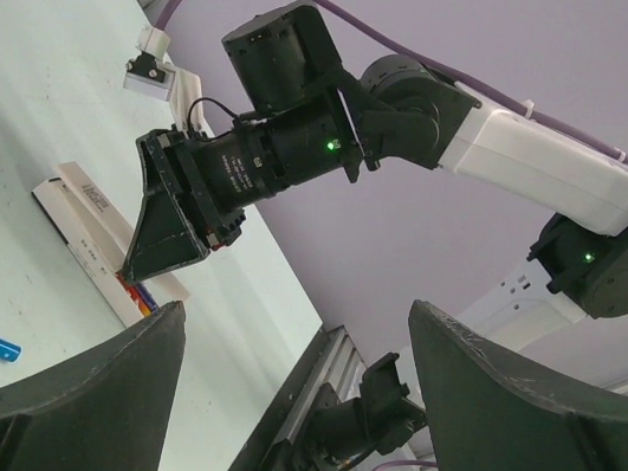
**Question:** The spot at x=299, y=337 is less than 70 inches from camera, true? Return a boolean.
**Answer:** true

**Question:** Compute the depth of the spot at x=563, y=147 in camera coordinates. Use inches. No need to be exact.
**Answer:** It's roughly 14 inches from the lens.

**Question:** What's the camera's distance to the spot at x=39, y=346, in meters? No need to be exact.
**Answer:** The camera is 0.31 meters from the spot at x=39, y=346.

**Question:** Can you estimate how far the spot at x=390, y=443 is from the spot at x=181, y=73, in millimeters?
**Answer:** I'd say 434 millimeters.

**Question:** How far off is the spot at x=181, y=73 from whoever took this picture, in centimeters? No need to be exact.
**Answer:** The depth is 35 centimeters.

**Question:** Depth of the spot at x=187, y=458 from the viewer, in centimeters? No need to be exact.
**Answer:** Around 38 centimeters.

